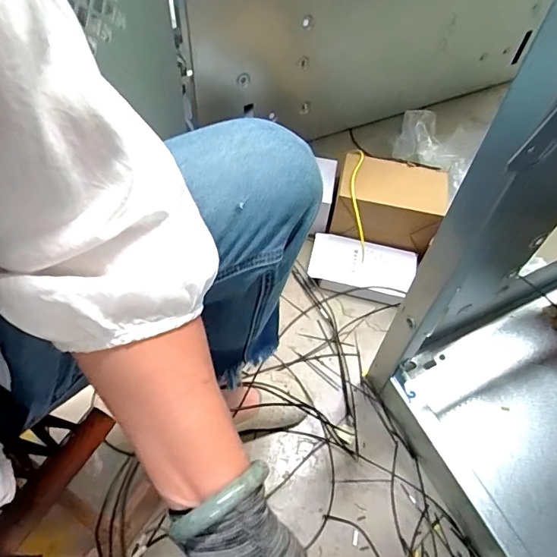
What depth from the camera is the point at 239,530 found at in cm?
27.9

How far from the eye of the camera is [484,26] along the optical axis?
110.9 centimetres

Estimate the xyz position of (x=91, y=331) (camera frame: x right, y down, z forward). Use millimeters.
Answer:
(-104, 29, 254)

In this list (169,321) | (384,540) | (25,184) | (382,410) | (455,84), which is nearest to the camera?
(25,184)

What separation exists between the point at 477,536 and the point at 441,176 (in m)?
0.608

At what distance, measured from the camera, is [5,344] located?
0.349 metres

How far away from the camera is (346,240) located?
0.912m

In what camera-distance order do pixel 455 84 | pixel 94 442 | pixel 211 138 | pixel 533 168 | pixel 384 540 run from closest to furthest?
1. pixel 211 138
2. pixel 94 442
3. pixel 533 168
4. pixel 384 540
5. pixel 455 84

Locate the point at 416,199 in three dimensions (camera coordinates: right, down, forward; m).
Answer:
(0.249, -0.142, 0.822)

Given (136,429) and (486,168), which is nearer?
(136,429)

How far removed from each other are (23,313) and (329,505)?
21.95 inches

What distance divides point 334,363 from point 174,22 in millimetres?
618

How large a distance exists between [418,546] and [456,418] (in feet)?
0.649

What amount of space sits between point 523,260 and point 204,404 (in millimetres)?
587

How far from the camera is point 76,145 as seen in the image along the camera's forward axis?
0.218 meters

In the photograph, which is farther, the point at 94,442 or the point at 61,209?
the point at 94,442

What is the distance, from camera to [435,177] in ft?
2.862

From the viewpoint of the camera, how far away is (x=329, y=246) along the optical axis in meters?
0.910

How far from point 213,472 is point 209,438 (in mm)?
20

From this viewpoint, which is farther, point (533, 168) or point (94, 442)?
point (533, 168)

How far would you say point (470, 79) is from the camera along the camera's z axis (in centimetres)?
133.9

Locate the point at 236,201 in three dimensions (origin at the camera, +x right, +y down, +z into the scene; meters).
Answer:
(-0.032, -0.059, 0.352)

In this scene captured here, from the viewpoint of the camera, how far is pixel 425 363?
30.76 inches
